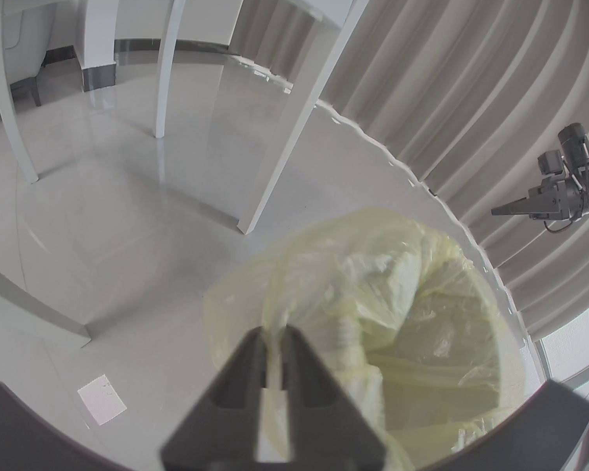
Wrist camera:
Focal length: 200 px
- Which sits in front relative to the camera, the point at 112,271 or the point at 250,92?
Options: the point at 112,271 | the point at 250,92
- the point at 112,271
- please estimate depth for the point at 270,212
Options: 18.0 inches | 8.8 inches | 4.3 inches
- 18.0 inches
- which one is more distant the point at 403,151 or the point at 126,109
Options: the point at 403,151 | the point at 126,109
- the point at 403,151
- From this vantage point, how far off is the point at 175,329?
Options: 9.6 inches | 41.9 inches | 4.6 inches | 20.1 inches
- 9.6 inches
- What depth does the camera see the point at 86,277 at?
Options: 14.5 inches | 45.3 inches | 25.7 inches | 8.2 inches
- 8.2 inches
